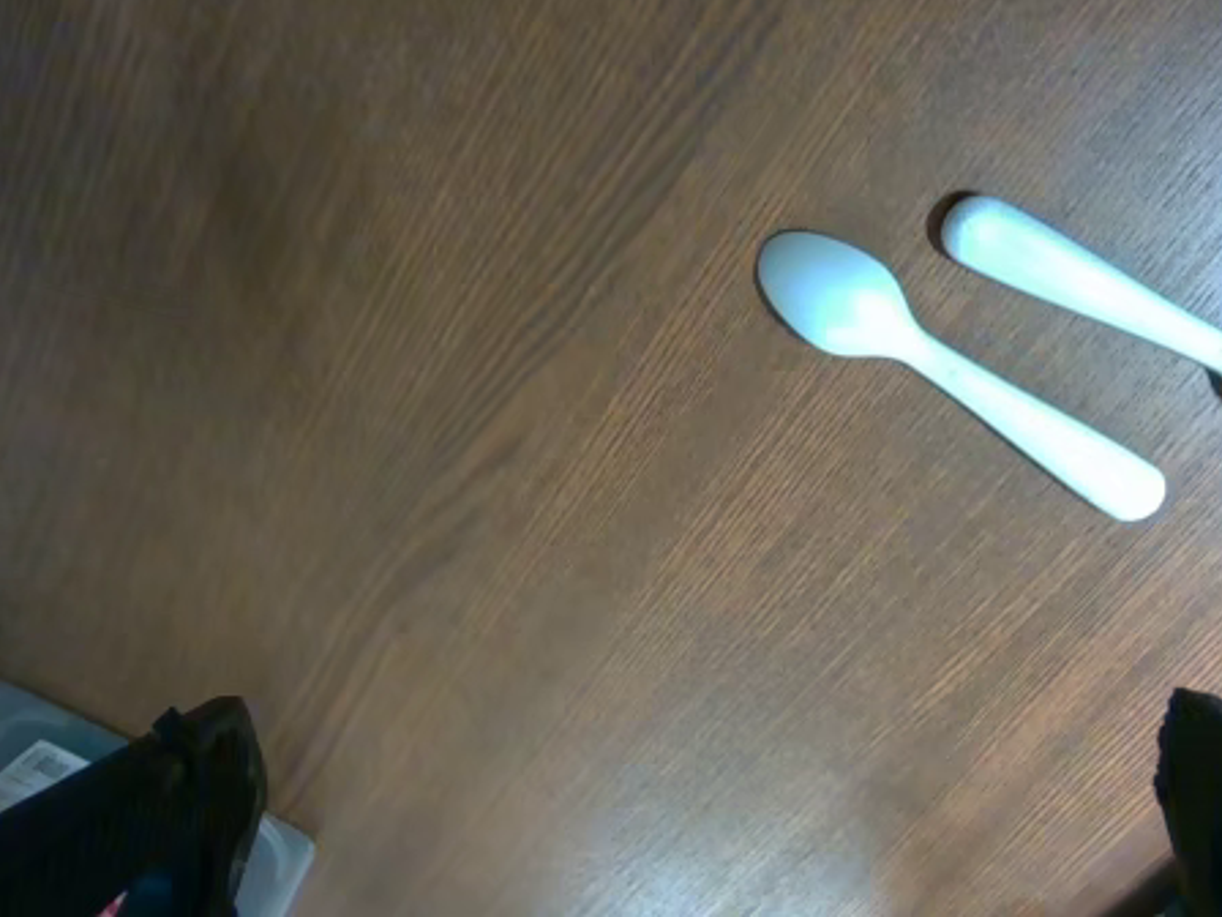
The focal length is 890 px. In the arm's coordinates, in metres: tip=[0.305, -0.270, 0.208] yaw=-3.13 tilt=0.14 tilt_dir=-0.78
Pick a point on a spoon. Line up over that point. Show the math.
Spoon: pixel (833, 290)
Going straight down, the gripper lands at: (754, 320)
Offset right in the image ≈ 0.025 m
Offset up in the image ≈ 0.012 m
Image right, in the arm's axes = (cos(yaw), sin(yaw)) = (cos(-3.13), sin(-3.13)) = (-1.000, -0.012)
Image up, in the arm's axes = (-sin(yaw), cos(yaw)) = (0.012, -1.000)
Move = offset right × image right + offset up × image up = 0.025 × (-1.000, -0.012) + 0.012 × (0.012, -1.000) = (-0.025, -0.012) m
New position = tip + move = (0.305, -0.270) + (-0.025, -0.012) = (0.280, -0.282) m
Distance to move = √((-0.025)² + (-0.012)²) = 0.028 m
Lined up to begin with (within 0.02 m)? 0.028 ≥ 0.02, so no
